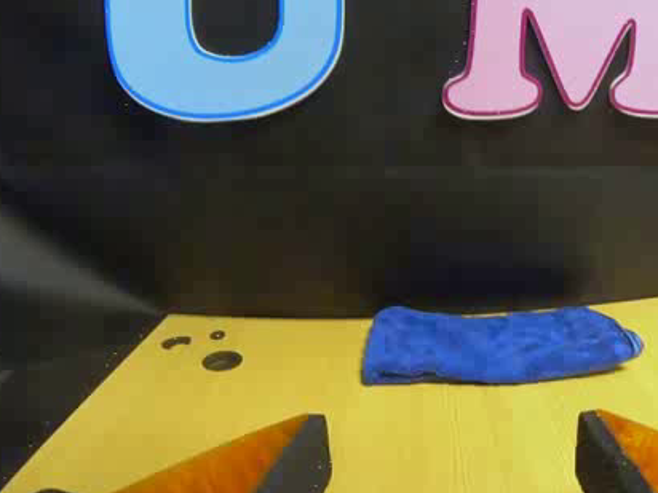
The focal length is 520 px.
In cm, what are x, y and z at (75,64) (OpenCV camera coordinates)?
(-33.6, -24.3, 55.3)

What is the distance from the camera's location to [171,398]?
593mm

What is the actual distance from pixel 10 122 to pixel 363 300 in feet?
1.924

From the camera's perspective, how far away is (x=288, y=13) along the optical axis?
1.680ft

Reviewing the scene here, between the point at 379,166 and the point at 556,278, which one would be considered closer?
the point at 379,166

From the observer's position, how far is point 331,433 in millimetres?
515

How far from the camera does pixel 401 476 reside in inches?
17.07

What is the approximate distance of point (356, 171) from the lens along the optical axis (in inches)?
24.09

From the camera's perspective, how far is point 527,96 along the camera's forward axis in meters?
0.535

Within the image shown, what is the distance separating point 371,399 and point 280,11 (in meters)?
0.510

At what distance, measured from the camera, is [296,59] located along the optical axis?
0.537 meters

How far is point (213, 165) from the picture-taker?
0.623 meters

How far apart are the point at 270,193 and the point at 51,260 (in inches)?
15.21

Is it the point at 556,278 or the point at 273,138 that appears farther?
the point at 556,278

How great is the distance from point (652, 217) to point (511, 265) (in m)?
0.216

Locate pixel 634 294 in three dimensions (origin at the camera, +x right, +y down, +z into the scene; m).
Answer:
(0.452, 0.095, 0.661)

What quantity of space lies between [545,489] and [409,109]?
0.482 meters

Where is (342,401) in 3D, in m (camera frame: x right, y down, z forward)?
(0.009, 0.206, 0.571)

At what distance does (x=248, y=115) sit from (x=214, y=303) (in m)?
0.339

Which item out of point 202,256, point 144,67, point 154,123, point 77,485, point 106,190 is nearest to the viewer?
point 77,485

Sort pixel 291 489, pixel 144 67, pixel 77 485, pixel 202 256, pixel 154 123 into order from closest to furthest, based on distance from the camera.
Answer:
1. pixel 291 489
2. pixel 77 485
3. pixel 144 67
4. pixel 154 123
5. pixel 202 256

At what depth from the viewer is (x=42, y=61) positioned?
55.0 centimetres

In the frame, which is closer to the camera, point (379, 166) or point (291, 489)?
point (291, 489)
